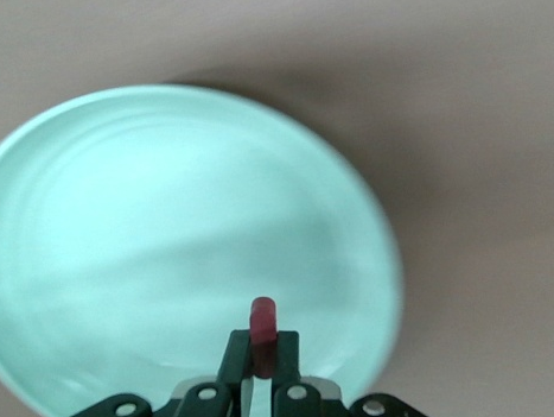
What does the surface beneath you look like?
It is a plain, smooth-looking surface in a greyish beige tone.
Estimate depth: point (70, 143).
191 millimeters
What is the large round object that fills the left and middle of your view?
It is a plate.
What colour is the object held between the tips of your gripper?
It is dark red.
Can you tell how far point (540, 95) is from the camera?
194 millimeters
Range to the green plate at (147, 251)?
219 millimeters
Next, the distance between point (70, 143) and the green plate at (147, 251).
60 millimeters
